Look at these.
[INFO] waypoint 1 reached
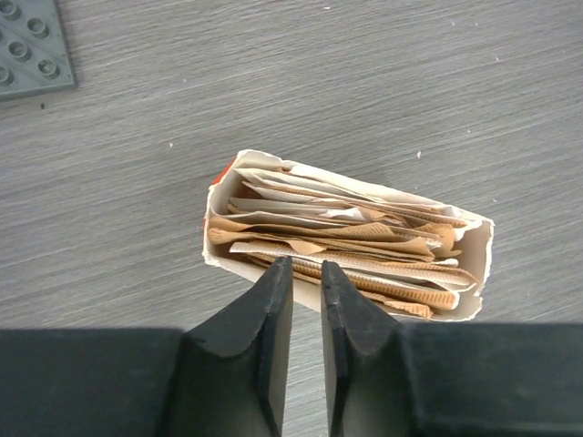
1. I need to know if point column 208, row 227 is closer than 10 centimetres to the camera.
No.
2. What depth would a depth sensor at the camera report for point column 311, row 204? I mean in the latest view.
19.0 centimetres.
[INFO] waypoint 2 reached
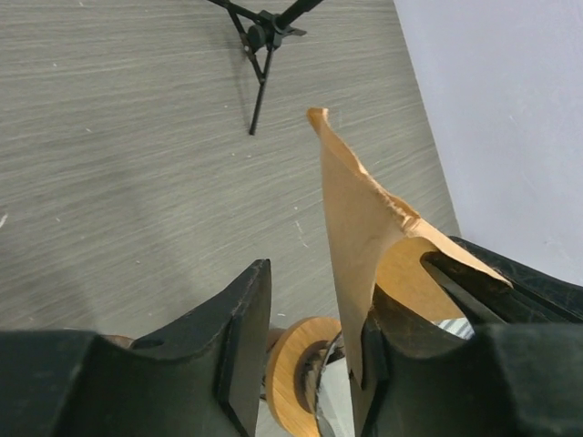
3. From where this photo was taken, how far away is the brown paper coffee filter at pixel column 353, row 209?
11.6 centimetres.
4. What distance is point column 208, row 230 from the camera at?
44.2 centimetres.
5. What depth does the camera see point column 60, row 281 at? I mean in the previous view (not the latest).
31.0 centimetres.
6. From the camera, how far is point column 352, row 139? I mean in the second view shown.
60.3 centimetres.
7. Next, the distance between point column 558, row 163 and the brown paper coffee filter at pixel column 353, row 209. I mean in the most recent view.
66.5 centimetres.
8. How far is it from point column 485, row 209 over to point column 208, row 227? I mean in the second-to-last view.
24.6 centimetres.
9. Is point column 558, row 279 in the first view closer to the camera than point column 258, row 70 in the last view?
Yes.
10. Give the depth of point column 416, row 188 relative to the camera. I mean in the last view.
69.1 centimetres.
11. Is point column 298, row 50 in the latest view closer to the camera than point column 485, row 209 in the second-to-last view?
No.
